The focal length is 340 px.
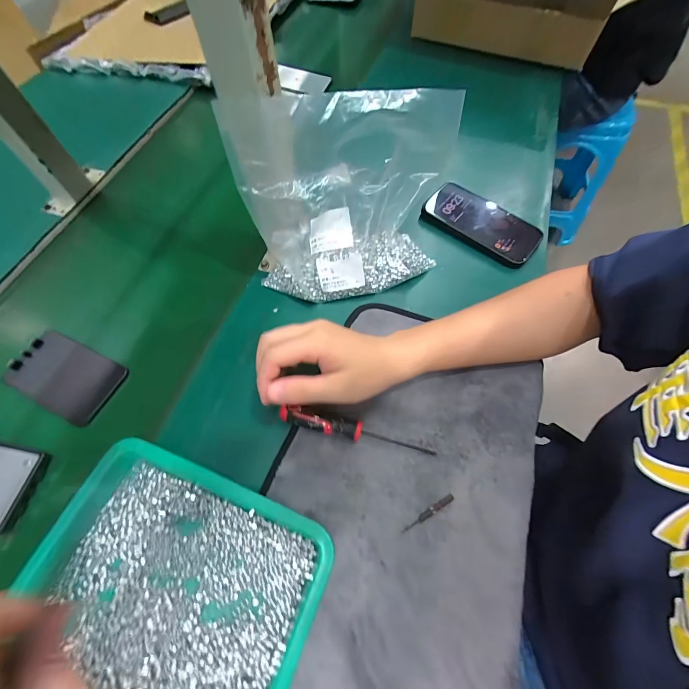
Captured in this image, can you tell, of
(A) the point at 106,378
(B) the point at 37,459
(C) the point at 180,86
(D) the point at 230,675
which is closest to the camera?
(D) the point at 230,675

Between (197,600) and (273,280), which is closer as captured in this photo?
(197,600)

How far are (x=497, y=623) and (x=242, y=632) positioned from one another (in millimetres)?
196

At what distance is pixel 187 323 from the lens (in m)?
0.403

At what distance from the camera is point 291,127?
0.292 m

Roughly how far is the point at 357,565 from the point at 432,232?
0.391 m

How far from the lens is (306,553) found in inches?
10.87

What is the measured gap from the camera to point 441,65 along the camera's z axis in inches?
25.54

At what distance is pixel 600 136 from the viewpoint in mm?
1138

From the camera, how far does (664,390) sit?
24.7 cm

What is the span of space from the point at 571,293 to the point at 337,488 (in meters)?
0.288

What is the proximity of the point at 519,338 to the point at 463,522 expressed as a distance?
17.8 cm

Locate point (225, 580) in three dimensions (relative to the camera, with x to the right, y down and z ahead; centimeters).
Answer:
(-9.6, 19.0, 27.2)

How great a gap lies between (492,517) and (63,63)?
100.1cm

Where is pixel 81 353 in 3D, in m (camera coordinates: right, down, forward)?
(-0.293, 0.010, 0.378)

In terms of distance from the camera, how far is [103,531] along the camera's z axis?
0.290 meters

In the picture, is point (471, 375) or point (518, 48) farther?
point (518, 48)

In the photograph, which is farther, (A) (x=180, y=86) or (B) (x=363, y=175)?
(A) (x=180, y=86)

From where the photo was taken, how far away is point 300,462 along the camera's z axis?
0.317 m

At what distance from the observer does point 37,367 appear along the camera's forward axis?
37.1 cm

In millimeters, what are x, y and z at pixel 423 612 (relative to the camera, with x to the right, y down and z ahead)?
(62, 209, 264)

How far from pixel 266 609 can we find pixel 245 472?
0.107m

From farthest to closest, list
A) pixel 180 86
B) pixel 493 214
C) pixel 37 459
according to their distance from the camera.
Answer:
pixel 180 86 → pixel 493 214 → pixel 37 459
